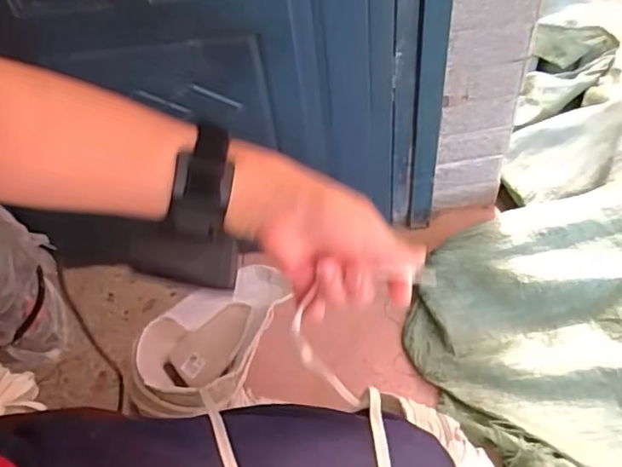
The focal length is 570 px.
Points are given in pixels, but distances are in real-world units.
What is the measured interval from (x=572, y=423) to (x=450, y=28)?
1.903 feet

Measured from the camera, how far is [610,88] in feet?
3.927

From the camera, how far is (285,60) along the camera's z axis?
76.0 cm

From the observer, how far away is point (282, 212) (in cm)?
38.5

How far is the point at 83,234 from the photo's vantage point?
1.012 m

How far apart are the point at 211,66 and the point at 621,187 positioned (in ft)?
2.349

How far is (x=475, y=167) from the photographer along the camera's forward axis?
3.291 feet

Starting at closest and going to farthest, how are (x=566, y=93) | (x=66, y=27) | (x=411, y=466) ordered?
(x=411, y=466) → (x=66, y=27) → (x=566, y=93)

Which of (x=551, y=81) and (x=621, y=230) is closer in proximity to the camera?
(x=621, y=230)

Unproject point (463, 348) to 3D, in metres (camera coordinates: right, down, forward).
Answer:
(0.242, 0.183, 0.907)

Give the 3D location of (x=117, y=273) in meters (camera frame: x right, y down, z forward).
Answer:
(-0.362, 0.076, 1.071)

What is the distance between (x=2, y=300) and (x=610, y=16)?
1.418 metres

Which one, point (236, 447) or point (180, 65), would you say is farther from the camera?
point (180, 65)

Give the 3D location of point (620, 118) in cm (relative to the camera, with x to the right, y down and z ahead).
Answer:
(59.4, -22.2, 110.0)

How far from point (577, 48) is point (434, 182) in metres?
0.528

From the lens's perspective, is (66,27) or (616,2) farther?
(616,2)

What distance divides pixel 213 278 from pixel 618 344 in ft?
2.367

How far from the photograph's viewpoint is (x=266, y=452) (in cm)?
41.5

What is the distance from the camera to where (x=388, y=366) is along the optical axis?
0.919m

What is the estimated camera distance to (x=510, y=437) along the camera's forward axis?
779mm

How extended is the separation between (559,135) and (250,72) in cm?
63.4

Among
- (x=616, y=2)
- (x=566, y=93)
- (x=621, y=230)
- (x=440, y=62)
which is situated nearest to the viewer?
(x=440, y=62)

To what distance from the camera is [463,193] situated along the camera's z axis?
3.474 ft
